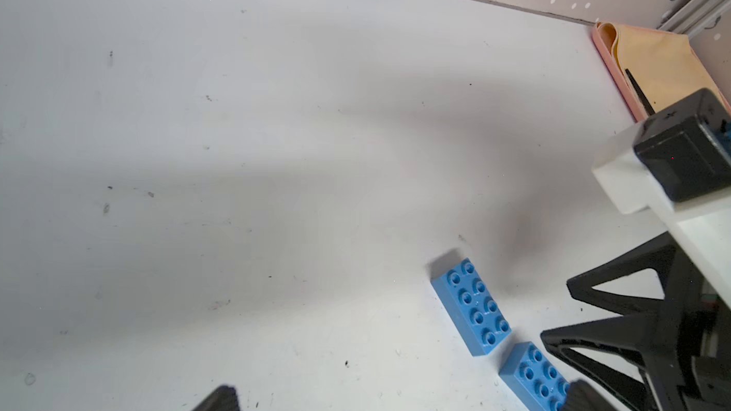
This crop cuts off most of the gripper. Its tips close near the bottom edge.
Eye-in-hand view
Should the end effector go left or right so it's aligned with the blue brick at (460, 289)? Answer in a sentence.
In the photo, the blue brick at (460, 289) is found to the right of the gripper.
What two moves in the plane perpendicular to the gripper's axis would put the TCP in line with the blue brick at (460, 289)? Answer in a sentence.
The alignment correction needed for the blue brick at (460, 289) in the gripper's frame is 0.047 m to the right and 0.087 m down.
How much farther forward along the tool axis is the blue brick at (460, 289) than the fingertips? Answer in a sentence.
Only counting the approach direction, the blue brick at (460, 289) is forward of the fingertip plane by 0.144 m.
